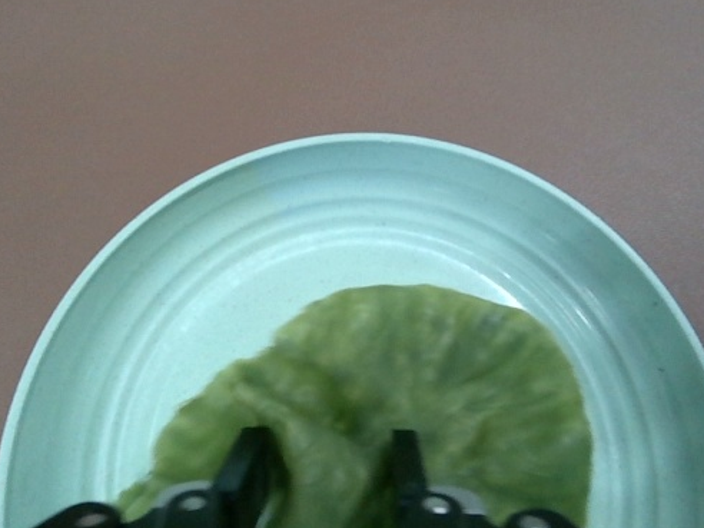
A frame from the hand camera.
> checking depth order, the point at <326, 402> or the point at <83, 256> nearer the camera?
The point at <326, 402>.
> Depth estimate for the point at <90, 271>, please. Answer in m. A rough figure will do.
0.16 metres.
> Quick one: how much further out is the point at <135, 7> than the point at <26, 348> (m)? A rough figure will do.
0.06 metres.
